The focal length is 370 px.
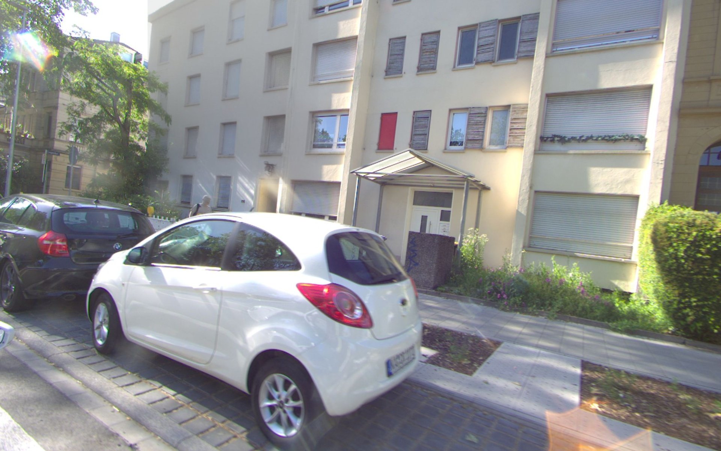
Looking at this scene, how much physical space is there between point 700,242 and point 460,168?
7.43m

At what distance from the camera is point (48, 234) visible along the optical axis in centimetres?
433

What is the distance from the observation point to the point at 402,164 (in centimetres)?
1295

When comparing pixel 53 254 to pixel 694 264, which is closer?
pixel 53 254

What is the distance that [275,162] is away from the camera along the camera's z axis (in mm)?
17640

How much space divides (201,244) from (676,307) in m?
7.62

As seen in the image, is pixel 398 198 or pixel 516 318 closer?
pixel 516 318

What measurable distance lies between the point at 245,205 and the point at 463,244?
12016mm

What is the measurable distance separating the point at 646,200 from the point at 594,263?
1965 millimetres

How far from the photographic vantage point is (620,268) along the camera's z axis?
993 centimetres

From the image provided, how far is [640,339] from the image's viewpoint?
21.2 ft

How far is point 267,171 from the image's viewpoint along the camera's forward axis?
17.9 m

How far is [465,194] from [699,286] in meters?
7.24

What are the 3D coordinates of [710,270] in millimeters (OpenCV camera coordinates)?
(5774, 555, 6145)

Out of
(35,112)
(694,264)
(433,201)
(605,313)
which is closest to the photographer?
(694,264)

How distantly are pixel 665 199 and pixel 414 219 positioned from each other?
7468 millimetres

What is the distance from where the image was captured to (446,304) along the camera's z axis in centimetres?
793

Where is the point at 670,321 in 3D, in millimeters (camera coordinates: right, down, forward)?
(5473, 1462, 6575)

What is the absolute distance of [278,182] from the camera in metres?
19.4

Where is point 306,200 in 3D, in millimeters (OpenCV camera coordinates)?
(-2358, -1417, 15667)

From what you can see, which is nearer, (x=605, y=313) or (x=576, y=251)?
(x=605, y=313)

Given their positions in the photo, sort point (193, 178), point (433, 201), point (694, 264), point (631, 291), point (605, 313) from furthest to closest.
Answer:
point (193, 178) > point (433, 201) > point (631, 291) > point (605, 313) > point (694, 264)

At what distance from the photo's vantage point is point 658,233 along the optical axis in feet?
22.1
